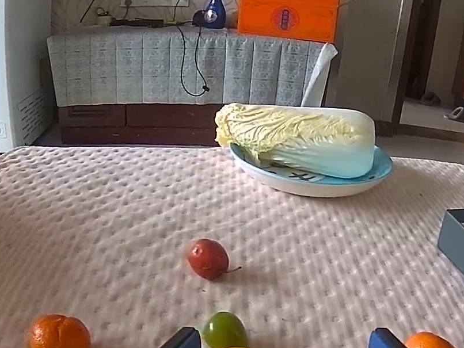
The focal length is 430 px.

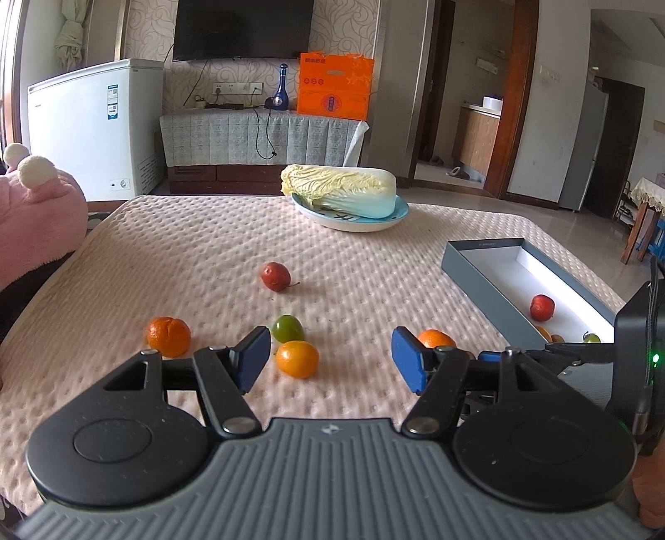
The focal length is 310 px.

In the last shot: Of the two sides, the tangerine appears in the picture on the left.
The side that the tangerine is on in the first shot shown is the left.
